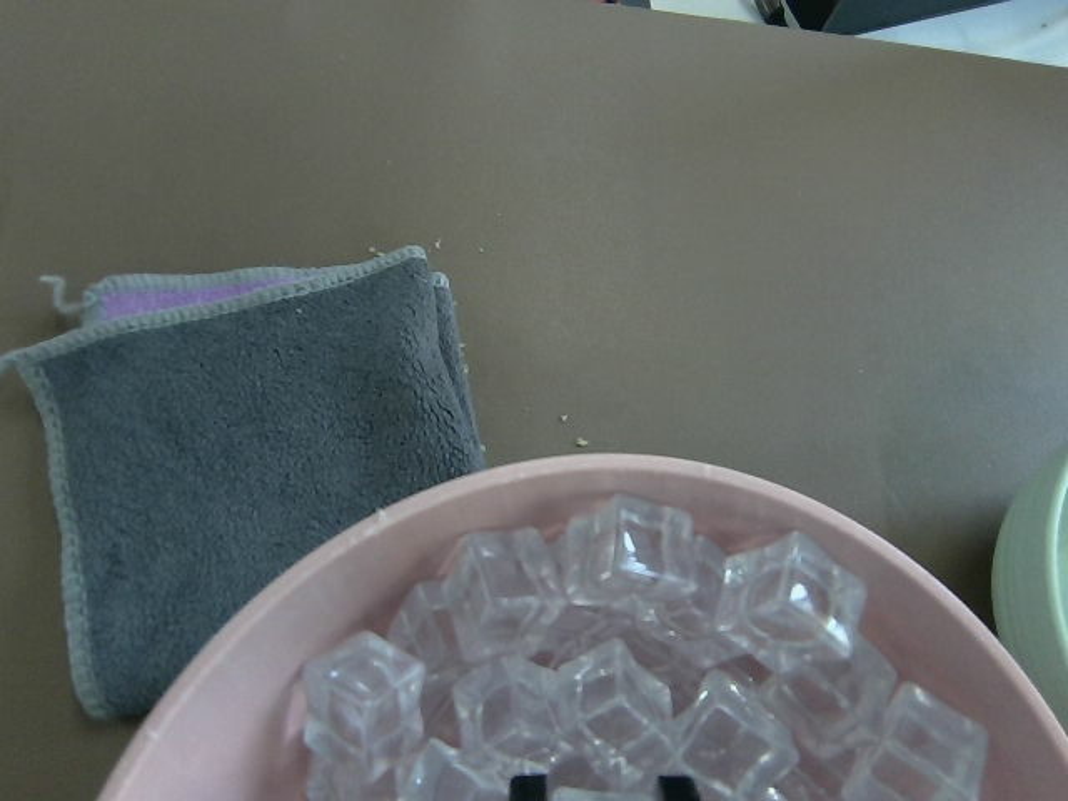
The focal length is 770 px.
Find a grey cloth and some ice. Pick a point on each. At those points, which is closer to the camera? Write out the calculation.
Grey cloth: pixel (227, 433), depth: about 23.9 cm
Ice: pixel (791, 604), depth: about 16.7 cm
Depths: 16.7 < 23.9
Closer: ice
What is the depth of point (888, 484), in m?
0.28
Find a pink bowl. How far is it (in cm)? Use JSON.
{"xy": [221, 738], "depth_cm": 15.5}
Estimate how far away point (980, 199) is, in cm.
32.4
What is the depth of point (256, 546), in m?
0.23
